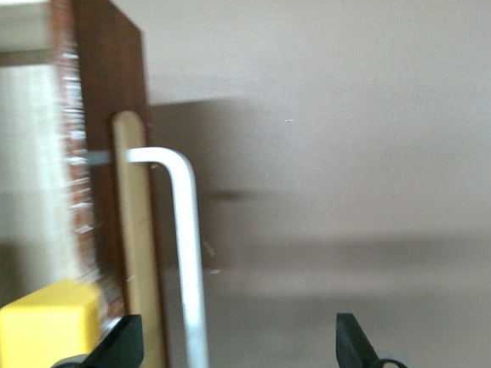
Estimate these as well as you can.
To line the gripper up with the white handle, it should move 34 mm left and 79 mm up.
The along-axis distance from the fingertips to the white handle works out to 17 mm.
